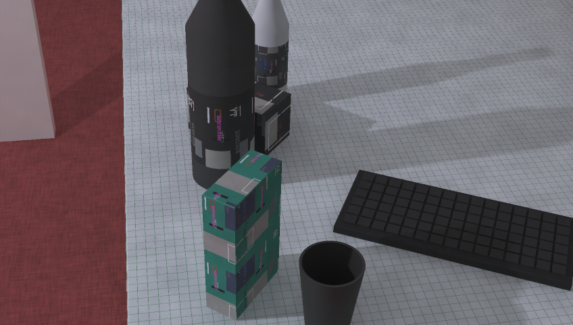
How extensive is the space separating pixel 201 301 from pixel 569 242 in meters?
0.475

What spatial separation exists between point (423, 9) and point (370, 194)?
0.627 m

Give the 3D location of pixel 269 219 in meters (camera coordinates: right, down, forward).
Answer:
(-0.019, 0.064, 0.927)

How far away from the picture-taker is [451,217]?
107.4cm

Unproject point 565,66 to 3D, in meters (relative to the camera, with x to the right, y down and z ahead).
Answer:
(0.494, -0.170, 1.436)

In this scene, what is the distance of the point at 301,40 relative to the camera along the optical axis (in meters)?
1.484

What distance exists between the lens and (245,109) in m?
1.061

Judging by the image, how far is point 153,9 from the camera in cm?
156.5

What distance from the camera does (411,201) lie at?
3.603 ft

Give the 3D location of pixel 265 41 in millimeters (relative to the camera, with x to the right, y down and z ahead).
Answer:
(-31, -181, 1217)

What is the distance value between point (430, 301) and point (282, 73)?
45.6cm

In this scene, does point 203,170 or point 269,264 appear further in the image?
point 203,170

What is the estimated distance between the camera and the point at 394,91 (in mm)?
1350

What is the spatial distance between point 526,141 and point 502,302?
0.355 metres

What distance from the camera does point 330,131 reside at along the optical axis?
1251 mm

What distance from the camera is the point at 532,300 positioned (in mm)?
977

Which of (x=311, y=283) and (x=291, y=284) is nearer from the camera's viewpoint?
(x=311, y=283)

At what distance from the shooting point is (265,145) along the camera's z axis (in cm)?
117.8

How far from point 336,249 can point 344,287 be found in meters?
0.066

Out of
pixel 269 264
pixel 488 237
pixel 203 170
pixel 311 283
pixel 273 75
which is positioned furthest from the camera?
pixel 273 75

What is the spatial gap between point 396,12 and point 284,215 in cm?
65.4

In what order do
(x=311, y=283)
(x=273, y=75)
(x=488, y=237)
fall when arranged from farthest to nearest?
1. (x=273, y=75)
2. (x=488, y=237)
3. (x=311, y=283)
